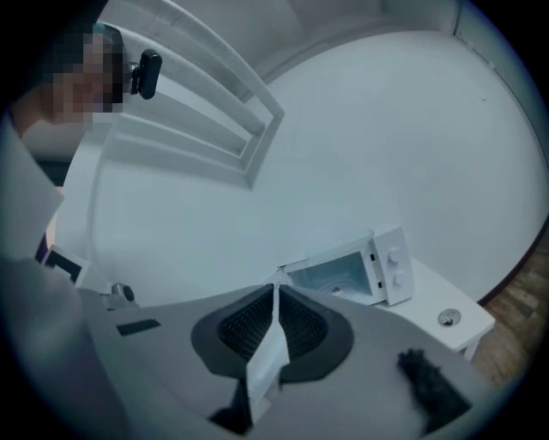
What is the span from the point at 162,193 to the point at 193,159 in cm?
32.1

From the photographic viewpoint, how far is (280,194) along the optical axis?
903 mm

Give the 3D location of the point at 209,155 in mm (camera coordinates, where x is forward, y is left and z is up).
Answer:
(786, 452, 440)

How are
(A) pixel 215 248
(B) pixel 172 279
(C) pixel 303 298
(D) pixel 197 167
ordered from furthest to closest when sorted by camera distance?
(D) pixel 197 167, (A) pixel 215 248, (B) pixel 172 279, (C) pixel 303 298

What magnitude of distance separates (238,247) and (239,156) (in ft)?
2.768

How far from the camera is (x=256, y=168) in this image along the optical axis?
1.007m

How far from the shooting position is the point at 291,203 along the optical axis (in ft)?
2.821

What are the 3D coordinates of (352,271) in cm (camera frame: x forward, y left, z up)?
(59.2, -39.9, -27.1)

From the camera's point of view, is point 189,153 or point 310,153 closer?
point 189,153

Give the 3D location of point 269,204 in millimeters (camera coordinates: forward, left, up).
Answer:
(945, 41, 104)

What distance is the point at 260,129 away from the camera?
95.2 centimetres

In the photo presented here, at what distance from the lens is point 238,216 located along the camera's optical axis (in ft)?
2.610

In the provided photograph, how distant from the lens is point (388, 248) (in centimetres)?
30.1

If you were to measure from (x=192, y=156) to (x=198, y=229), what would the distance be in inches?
18.03

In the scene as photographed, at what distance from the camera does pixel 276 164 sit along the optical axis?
0.916 meters

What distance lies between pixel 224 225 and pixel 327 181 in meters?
0.652

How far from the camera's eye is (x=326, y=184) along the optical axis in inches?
29.34

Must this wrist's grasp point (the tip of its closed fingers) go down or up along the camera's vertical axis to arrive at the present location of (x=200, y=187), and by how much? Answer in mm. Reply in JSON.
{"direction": "up", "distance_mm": 221}

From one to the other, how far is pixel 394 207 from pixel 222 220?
0.944 meters

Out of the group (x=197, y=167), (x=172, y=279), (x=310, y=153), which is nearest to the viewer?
(x=172, y=279)

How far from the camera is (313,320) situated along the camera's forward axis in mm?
60

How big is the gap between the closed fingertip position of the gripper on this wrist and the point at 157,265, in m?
0.472

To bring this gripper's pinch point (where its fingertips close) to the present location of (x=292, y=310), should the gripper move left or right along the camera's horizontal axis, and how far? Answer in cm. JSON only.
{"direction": "right", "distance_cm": 1.9}

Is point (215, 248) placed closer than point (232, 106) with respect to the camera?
Yes

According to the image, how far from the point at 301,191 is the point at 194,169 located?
2.170 ft

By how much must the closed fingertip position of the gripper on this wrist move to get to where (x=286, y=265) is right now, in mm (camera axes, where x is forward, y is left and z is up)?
(370, -48, -126)
